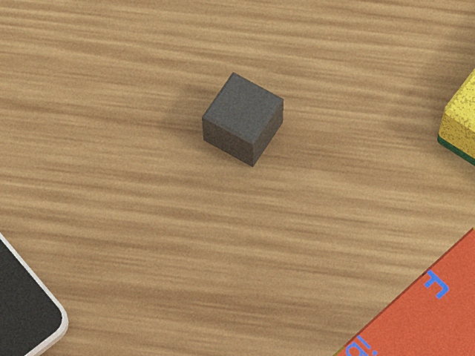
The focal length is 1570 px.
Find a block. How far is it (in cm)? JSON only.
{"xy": [243, 119], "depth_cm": 71.8}
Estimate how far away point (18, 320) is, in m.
0.70
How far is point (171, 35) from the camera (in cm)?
76.7
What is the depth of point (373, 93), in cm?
75.3
